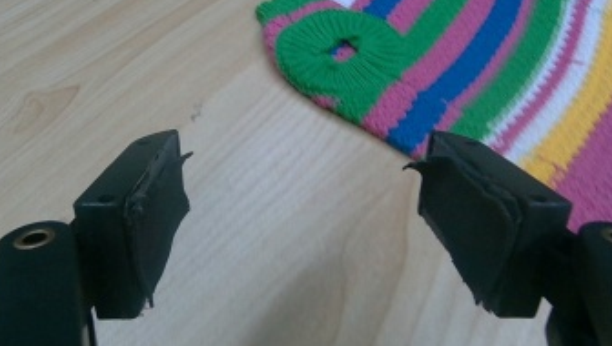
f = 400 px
Query: Which is at less depth: the spot at pixel (401, 11) or the spot at pixel (301, 115)?
A) the spot at pixel (301, 115)
B) the spot at pixel (401, 11)
Result: A
Query: what's the real distance the spot at pixel (84, 177) to the spot at pixel (301, 115)
A) 0.50 meters
B) 1.09 meters
C) 0.23 meters
D) 0.10 meters
Result: D
Query: Depth check: is the spot at pixel (458, 254) in front of the spot at pixel (352, 186) from the camera's point of view?
A) No
B) Yes
Result: B
Query: Camera distance of the spot at pixel (84, 177)?
A) 0.11 meters
B) 0.07 meters
C) 0.17 meters
Result: C
Query: how far away is the spot at pixel (403, 221) from the camera in this shot
A) 0.05 meters
B) 0.11 meters
C) 0.07 meters
D) 0.17 meters
Result: D
